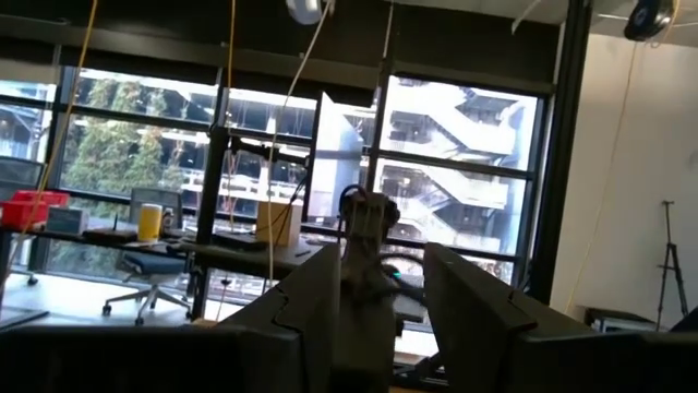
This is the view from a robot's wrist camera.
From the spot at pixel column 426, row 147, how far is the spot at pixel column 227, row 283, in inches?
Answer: 87.6 inches
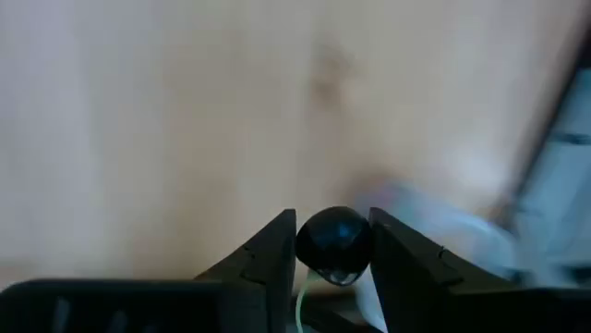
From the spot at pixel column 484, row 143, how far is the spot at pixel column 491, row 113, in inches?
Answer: 1.1 inches
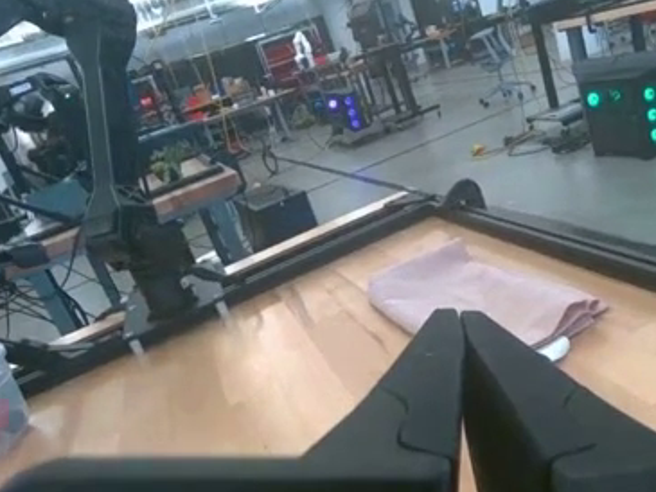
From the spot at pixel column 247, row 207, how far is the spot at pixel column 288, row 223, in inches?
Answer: 8.8 inches
